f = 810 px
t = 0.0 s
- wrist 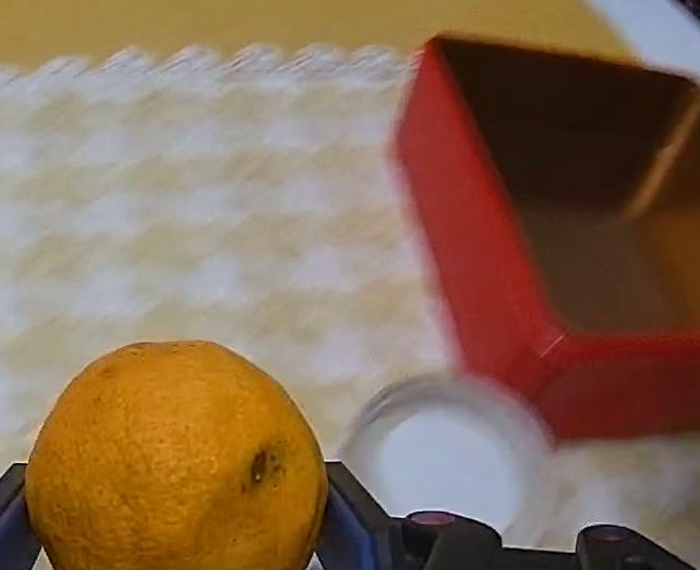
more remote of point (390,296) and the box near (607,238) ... The box near (607,238).
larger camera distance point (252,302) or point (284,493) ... Point (252,302).
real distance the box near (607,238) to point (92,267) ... 25.6 centimeters.
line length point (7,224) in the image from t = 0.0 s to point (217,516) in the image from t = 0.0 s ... 24.8 centimeters.
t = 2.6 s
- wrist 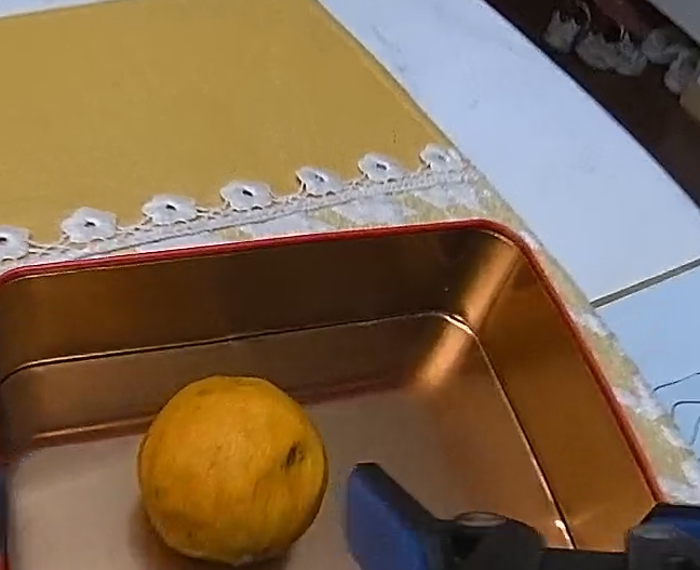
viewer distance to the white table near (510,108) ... 45.3 centimeters.
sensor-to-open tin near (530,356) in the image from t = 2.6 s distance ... 28.4 centimeters.
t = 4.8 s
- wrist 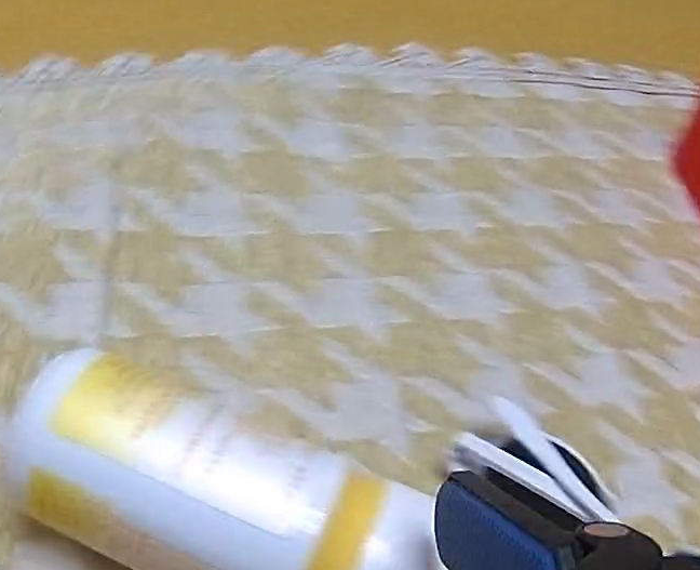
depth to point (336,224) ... 30.2 centimeters.
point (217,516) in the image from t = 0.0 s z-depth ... 11.3 centimeters.
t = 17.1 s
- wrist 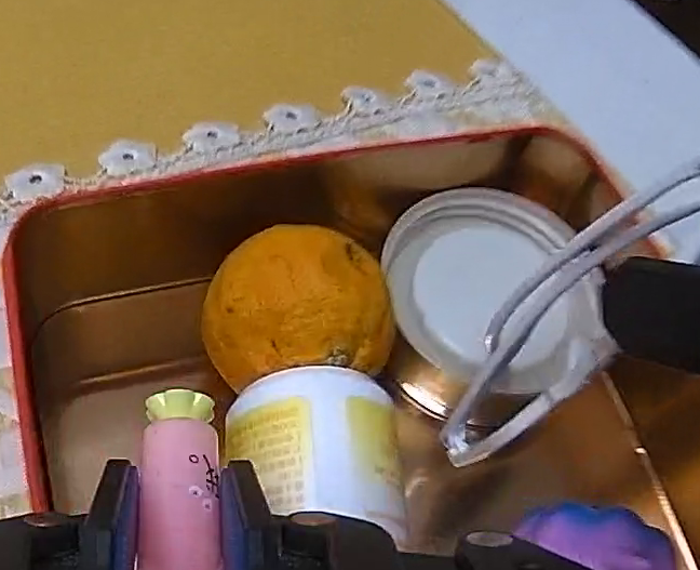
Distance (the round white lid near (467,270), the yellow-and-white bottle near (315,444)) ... 9.5 centimeters.
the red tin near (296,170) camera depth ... 23.3 centimeters.
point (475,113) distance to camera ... 35.4 centimeters.
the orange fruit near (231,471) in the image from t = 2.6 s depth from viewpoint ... 20.5 centimeters.
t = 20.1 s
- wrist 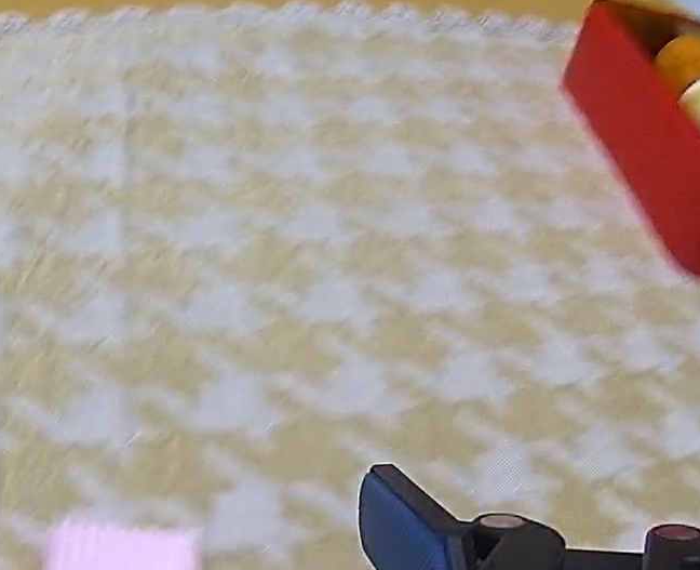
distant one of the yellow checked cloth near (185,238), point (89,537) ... The yellow checked cloth near (185,238).
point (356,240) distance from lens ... 34.6 centimeters.
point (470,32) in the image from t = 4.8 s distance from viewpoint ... 43.2 centimeters.
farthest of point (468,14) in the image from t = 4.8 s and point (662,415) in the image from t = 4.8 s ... Point (468,14) in the image from t = 4.8 s.
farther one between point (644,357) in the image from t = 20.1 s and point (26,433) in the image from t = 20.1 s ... Point (644,357) in the image from t = 20.1 s.
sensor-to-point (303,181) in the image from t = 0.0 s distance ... 37.9 centimeters.
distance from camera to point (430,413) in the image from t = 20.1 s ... 28.9 centimeters.
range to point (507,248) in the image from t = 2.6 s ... 28.3 centimeters.
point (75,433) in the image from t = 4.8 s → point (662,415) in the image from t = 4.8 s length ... 20.4 centimeters.
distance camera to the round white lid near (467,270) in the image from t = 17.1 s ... 26.3 centimeters.
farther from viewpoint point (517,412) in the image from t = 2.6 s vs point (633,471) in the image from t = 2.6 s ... Point (517,412) in the image from t = 2.6 s.
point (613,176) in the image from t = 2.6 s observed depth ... 43.8 centimeters.
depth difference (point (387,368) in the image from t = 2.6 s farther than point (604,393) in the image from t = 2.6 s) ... 5.9 centimeters.
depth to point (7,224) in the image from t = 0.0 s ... 31.8 centimeters.
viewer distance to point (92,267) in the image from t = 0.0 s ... 31.5 centimeters.
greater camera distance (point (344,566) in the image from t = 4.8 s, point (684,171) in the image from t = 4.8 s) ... Point (684,171) in the image from t = 4.8 s.
